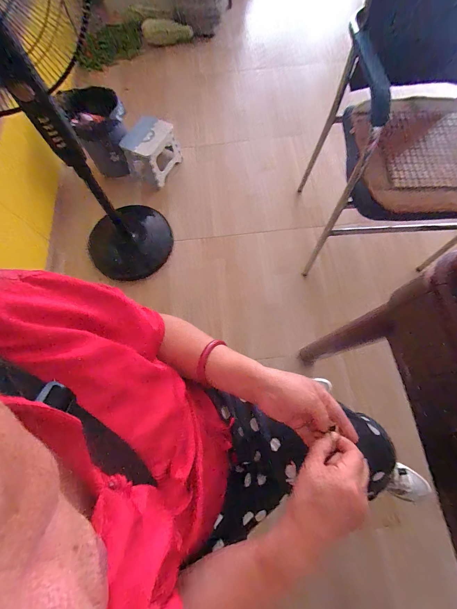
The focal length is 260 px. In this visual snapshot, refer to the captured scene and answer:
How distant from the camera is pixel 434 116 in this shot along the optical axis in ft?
2.631

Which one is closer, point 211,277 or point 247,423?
point 247,423

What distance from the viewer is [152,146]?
115.8cm

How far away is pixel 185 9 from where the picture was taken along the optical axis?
130.6 centimetres

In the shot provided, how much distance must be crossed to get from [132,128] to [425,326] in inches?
50.80

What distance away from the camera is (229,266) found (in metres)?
1.160

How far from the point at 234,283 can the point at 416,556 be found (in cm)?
110.5

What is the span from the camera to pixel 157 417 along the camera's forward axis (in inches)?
11.67

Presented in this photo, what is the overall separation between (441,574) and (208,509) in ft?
3.080

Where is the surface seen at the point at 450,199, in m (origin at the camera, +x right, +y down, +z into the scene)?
(0.606, -0.287, 0.708)

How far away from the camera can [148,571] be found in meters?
0.224

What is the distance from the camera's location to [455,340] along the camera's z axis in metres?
0.383

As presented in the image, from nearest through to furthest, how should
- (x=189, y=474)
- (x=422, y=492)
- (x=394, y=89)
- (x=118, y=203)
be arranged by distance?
(x=189, y=474) < (x=422, y=492) < (x=394, y=89) < (x=118, y=203)

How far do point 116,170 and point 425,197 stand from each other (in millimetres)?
1227

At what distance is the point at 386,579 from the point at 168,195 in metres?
1.811

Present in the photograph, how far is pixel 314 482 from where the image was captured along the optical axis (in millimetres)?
289

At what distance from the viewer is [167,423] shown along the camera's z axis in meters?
0.309

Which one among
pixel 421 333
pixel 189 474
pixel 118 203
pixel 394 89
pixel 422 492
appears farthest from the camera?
pixel 118 203

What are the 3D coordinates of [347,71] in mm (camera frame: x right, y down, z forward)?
(358, -702, 780)

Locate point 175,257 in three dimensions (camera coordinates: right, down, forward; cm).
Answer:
(-23.1, -20.2, 112.1)

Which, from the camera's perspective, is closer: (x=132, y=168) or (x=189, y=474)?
(x=189, y=474)

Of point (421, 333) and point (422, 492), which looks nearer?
point (421, 333)

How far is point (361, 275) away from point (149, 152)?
1071 mm
